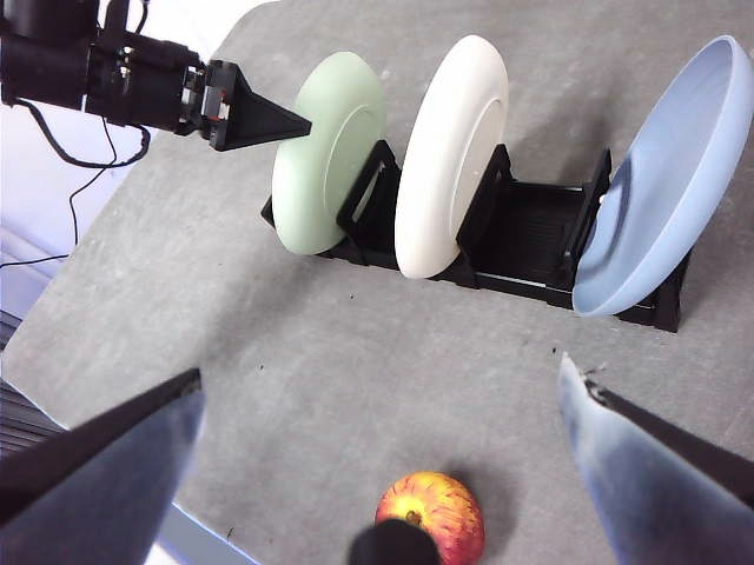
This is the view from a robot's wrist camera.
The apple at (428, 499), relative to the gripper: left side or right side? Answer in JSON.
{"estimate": "right"}

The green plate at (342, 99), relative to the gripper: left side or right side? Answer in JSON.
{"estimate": "left"}

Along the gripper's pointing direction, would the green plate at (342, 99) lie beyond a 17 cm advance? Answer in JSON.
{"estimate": true}

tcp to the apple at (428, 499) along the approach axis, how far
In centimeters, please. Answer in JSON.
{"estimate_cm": 16.4}

